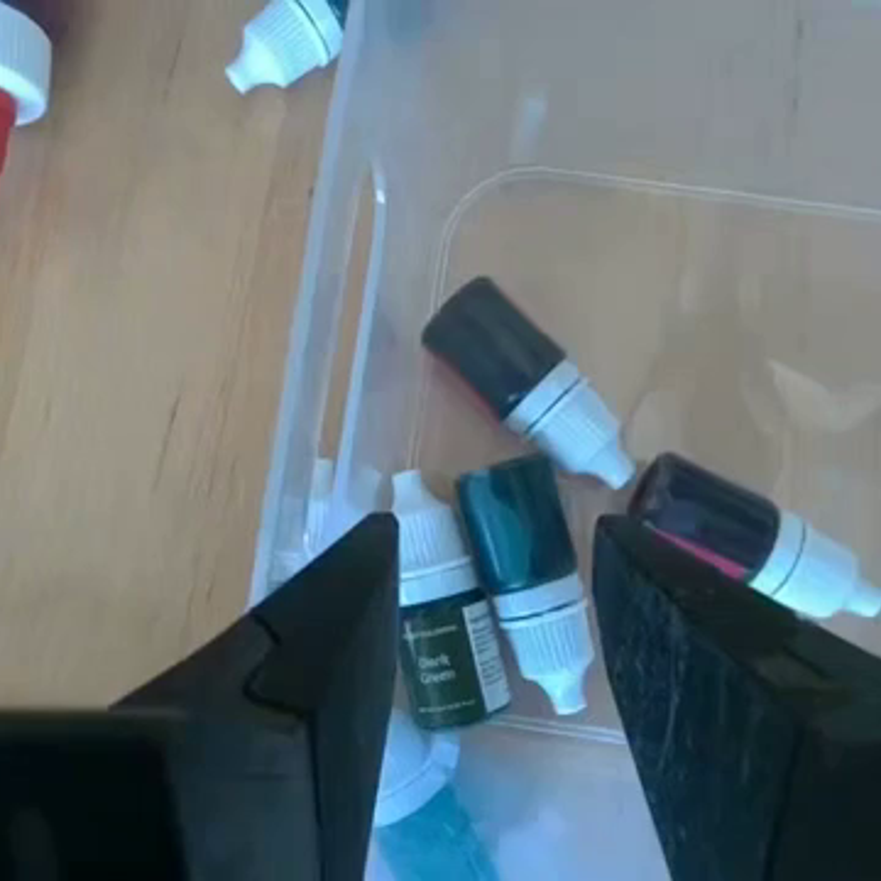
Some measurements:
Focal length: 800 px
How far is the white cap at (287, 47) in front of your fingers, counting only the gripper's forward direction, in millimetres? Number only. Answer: 91
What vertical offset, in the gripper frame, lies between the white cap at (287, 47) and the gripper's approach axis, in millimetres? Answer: 75 up
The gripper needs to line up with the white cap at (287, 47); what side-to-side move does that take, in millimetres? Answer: 39 left
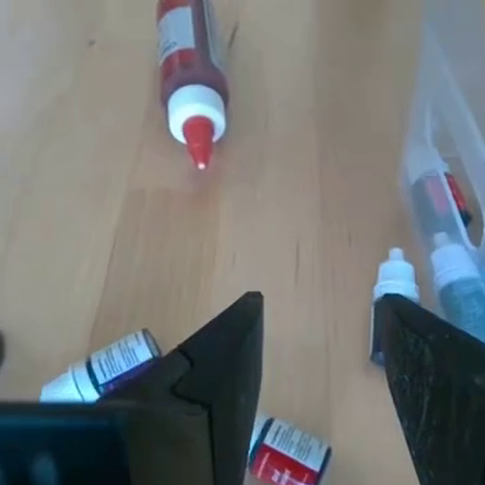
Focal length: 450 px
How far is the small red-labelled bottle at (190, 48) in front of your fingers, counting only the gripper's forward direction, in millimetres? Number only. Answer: 147
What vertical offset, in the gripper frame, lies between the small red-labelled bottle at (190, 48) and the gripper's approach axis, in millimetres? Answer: 72 up
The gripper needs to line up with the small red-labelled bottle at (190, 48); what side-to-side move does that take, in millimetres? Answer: 57 left
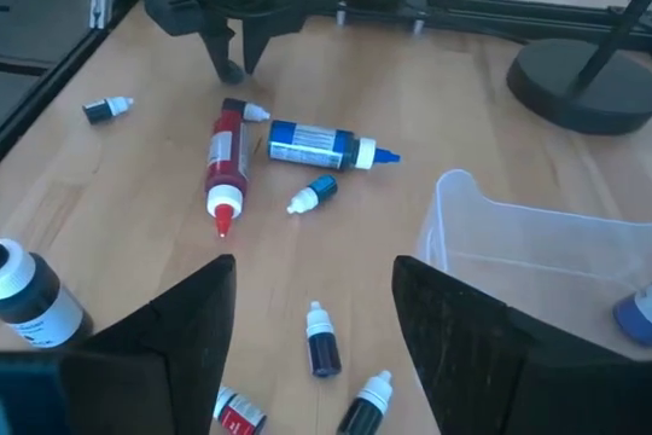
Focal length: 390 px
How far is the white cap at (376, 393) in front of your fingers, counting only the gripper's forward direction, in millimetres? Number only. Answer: 85
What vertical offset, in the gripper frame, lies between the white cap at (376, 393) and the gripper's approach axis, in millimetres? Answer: 123 down
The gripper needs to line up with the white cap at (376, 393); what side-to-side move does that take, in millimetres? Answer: 48 right
